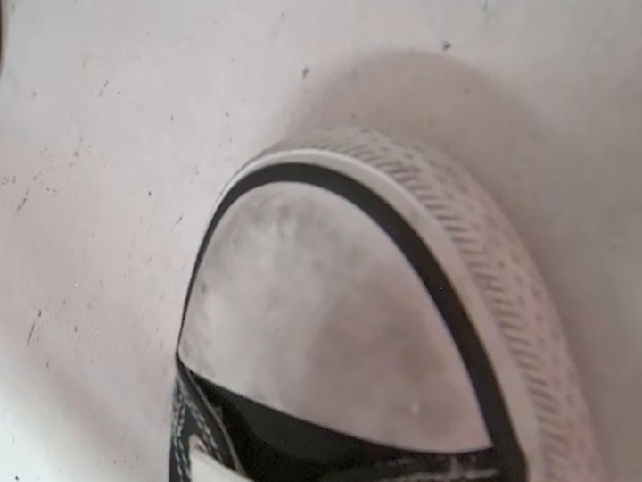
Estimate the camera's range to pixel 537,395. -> About 0.117 meters.
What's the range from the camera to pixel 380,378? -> About 0.119 meters.
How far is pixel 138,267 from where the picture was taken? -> About 0.198 meters.
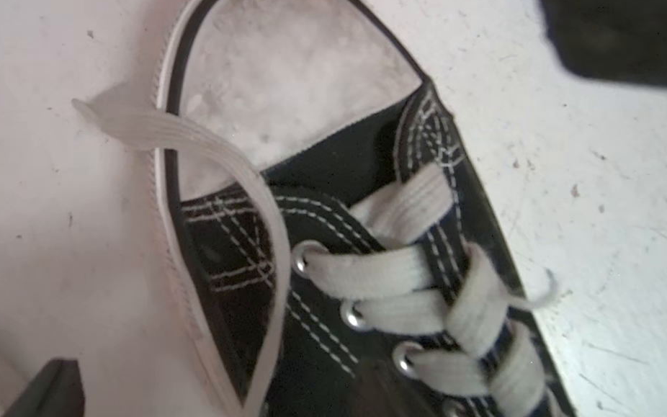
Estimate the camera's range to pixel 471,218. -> About 0.128 meters.
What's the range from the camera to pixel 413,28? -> About 0.170 meters.
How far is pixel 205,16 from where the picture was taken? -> About 0.117 meters.
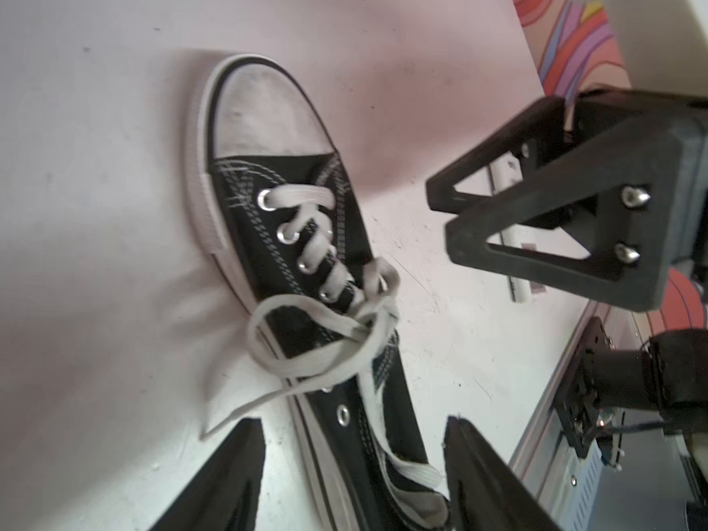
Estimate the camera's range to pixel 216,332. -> About 0.160 meters.
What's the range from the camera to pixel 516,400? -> About 0.323 meters.
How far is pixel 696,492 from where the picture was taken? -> About 0.656 meters.
